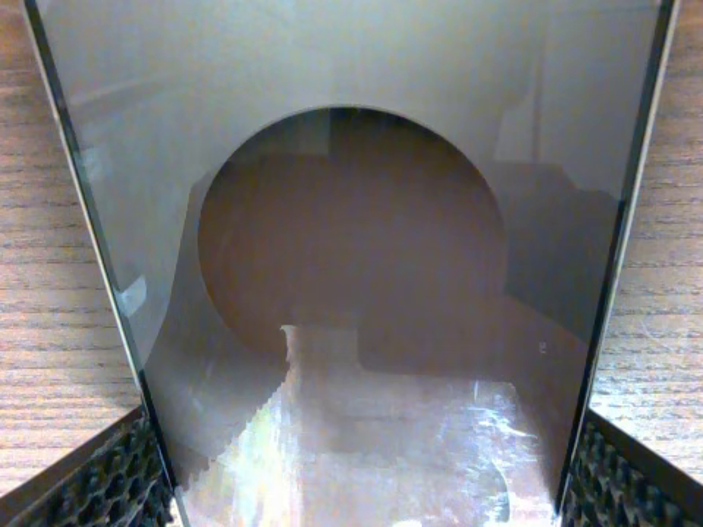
Report the depth value at the surface at x=545, y=174. Answer: I'd say 6.5 cm.
How far is the surface at x=144, y=199 from me, looking through this camera? Answer: Looks like 7.1 cm.
What depth does the camera see the surface at x=82, y=97 at? Answer: The camera is 6.5 cm from the surface at x=82, y=97.
